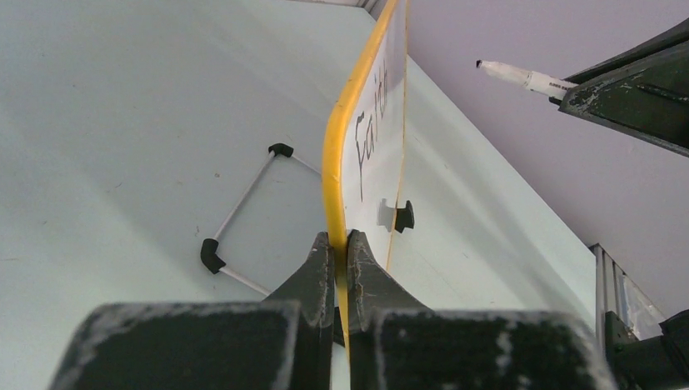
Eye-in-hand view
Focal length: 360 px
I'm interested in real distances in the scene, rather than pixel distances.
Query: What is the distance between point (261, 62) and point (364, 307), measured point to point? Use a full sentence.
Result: The segment joining point (261, 62) and point (364, 307) has a length of 17.0 inches.
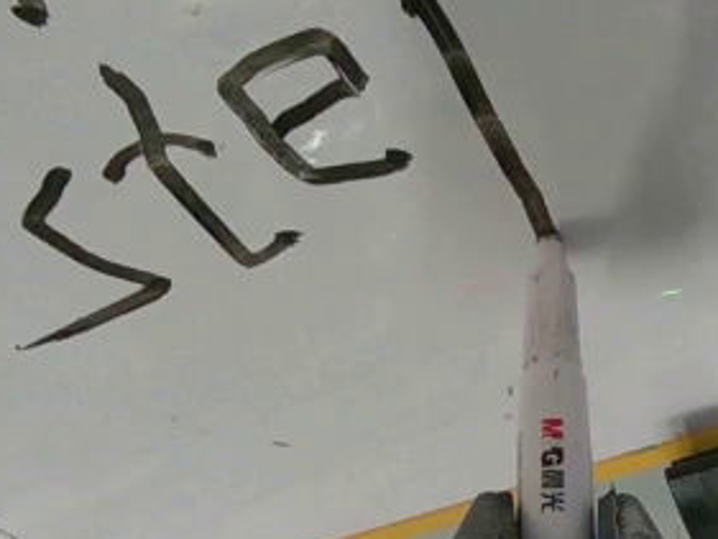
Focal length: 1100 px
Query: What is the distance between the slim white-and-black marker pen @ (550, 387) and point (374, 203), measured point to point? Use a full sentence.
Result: The segment joining the slim white-and-black marker pen @ (550, 387) and point (374, 203) has a length of 1.8 inches.
